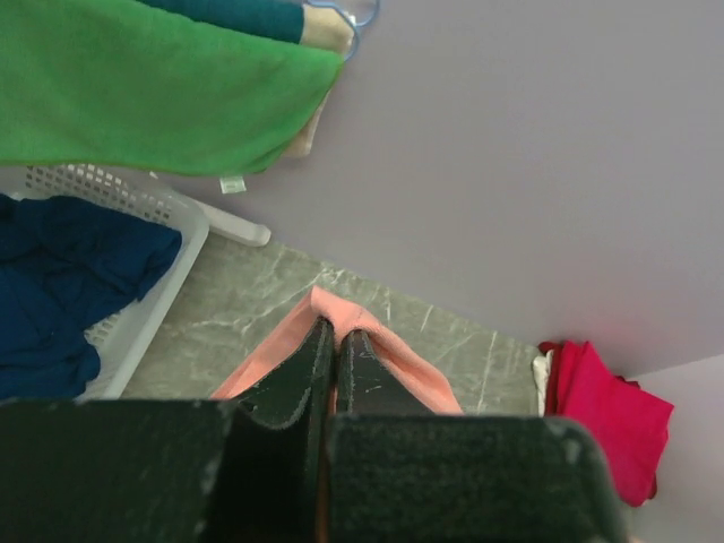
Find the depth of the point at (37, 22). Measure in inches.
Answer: 10.8
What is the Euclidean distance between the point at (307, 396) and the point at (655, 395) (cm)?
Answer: 103.2
